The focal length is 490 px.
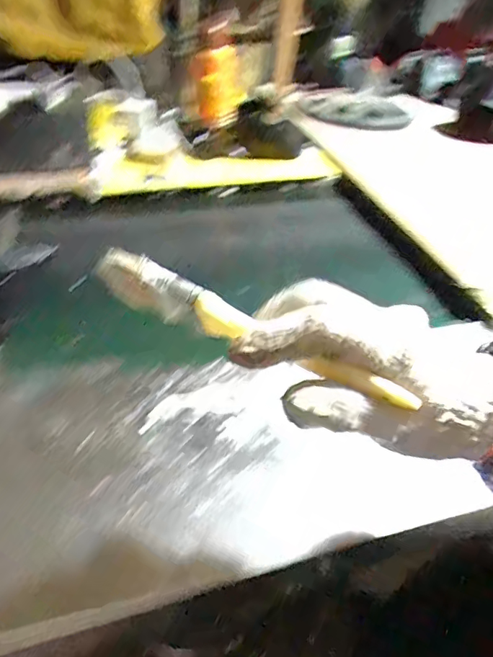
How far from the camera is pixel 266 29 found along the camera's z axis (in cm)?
109.2

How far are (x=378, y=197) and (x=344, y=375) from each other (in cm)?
118.5

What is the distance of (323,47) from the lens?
1548 millimetres

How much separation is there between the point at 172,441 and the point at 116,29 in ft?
6.739

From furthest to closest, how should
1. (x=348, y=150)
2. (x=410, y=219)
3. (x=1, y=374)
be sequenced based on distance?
1. (x=410, y=219)
2. (x=348, y=150)
3. (x=1, y=374)

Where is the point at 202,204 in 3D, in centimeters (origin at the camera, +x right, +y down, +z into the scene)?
(-7.2, -20.7, 81.2)

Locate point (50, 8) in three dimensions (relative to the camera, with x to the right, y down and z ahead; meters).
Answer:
(-0.776, -1.265, 1.929)

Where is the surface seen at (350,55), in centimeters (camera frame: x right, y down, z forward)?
(31.2, -82.0, 146.5)

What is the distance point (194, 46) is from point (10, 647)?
1094 millimetres

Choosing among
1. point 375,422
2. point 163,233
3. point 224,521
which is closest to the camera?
point 375,422

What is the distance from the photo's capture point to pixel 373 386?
0.233 metres

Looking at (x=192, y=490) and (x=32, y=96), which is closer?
(x=192, y=490)

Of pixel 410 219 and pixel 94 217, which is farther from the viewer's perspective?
pixel 410 219

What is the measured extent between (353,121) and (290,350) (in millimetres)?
1045

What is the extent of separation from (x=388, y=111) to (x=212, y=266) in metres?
0.715

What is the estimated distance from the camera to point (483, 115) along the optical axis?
3.943ft

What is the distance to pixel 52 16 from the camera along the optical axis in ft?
6.417

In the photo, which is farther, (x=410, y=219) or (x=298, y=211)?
(x=410, y=219)

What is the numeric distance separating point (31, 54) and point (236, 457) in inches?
89.39

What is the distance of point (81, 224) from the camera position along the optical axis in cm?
76.3

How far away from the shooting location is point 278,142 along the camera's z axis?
90.6cm

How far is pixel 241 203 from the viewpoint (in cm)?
86.4

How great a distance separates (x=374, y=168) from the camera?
49.45 inches
